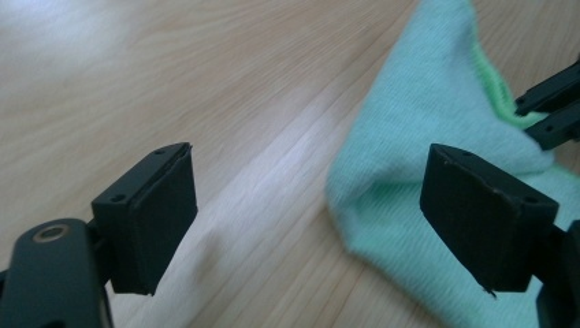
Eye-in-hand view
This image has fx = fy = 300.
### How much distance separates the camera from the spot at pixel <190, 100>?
164 mm

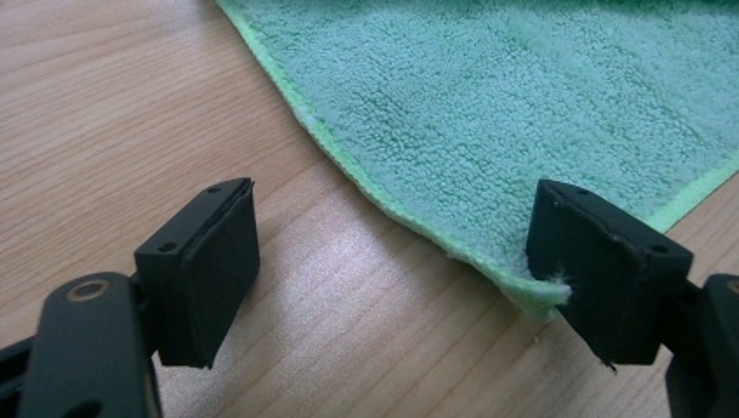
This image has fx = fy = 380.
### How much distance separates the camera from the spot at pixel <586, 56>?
130 mm

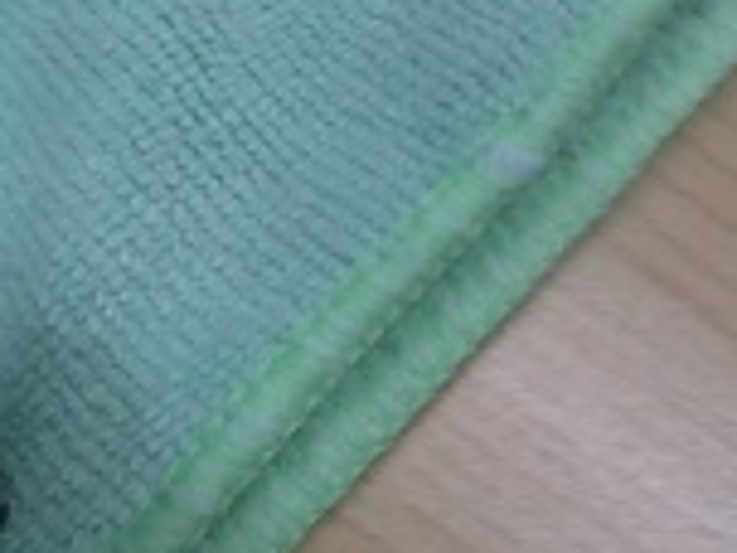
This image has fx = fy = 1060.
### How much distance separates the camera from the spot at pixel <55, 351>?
101 mm

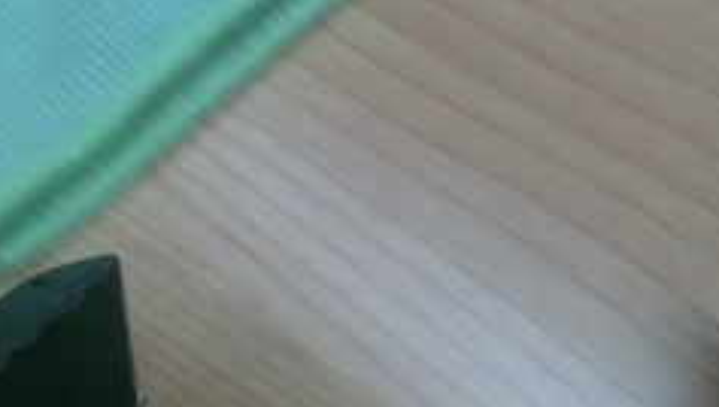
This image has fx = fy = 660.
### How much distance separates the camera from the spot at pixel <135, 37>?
137 mm

